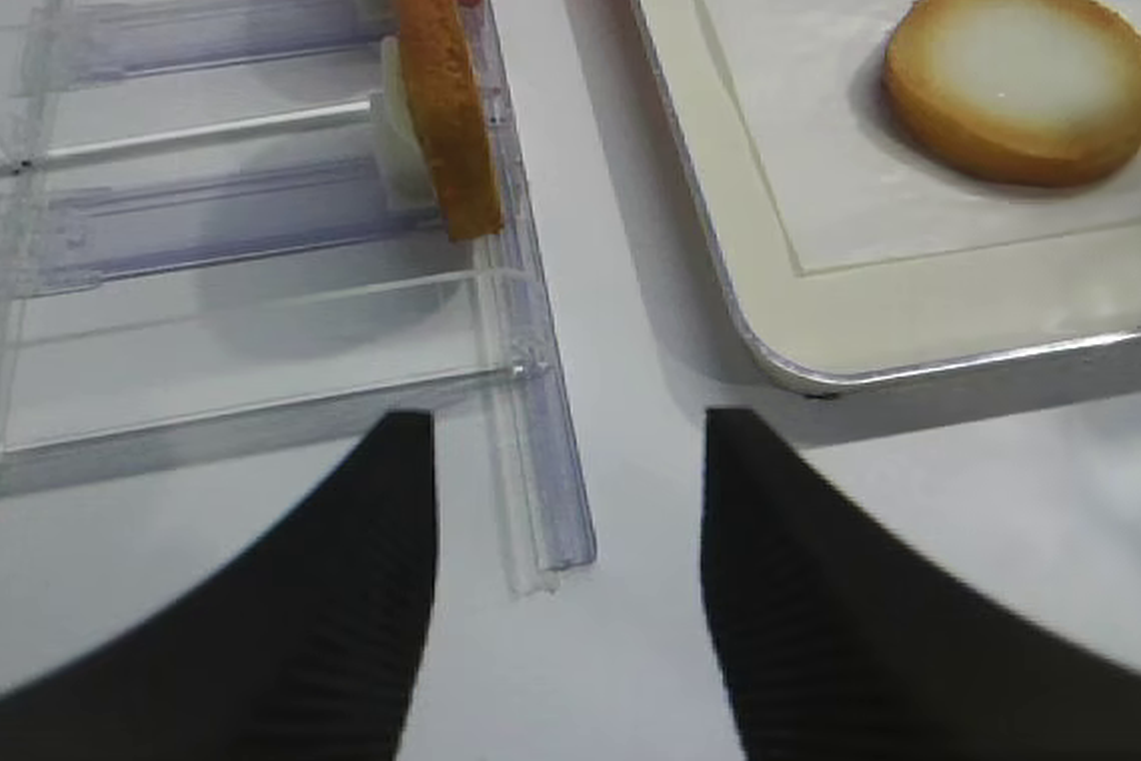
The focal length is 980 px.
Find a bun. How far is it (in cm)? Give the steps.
Position in the image: (1021, 79)
Edge pixels: (905, 17), (1139, 148)
Span in pixels = √((1139 − 905)² + (148 − 17)²) = 268 px
True span ≈ 9.9 cm
Depth = focal length × true span / span in pixels = 980 × 9.9 / 268 = 36.2 cm
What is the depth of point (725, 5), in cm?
43.9
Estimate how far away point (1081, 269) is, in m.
0.352
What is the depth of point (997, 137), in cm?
36.5
